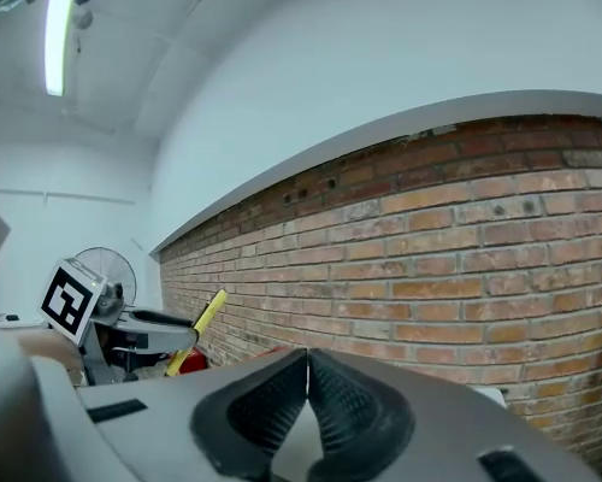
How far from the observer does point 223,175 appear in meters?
0.729

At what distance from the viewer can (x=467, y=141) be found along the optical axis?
324mm

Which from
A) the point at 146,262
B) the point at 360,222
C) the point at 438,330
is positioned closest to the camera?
the point at 438,330

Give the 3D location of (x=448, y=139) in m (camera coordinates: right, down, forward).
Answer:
(0.373, -0.270, 0.354)

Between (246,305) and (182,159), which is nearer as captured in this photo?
(246,305)

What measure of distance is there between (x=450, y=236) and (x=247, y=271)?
0.759 metres

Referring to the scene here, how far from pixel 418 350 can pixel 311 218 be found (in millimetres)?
502

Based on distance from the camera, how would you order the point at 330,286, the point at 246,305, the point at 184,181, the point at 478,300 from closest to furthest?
the point at 478,300 < the point at 330,286 < the point at 246,305 < the point at 184,181

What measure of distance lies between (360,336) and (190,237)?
4.308 feet

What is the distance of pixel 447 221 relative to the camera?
1.177 feet

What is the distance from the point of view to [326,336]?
1.751ft

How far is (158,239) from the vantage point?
150.0 cm

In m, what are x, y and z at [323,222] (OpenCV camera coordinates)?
(0.071, -0.060, 0.576)

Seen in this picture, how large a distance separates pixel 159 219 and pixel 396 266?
6.360 feet

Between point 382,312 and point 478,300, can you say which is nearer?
point 478,300

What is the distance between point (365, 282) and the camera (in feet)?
1.564

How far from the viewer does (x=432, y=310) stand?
361mm

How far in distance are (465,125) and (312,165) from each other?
1.471ft

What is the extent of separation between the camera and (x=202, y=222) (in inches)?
40.83

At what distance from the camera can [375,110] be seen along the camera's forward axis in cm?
34.9

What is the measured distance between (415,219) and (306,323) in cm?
46.8

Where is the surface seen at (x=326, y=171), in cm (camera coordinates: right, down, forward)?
(8.3, -22.9, 58.0)
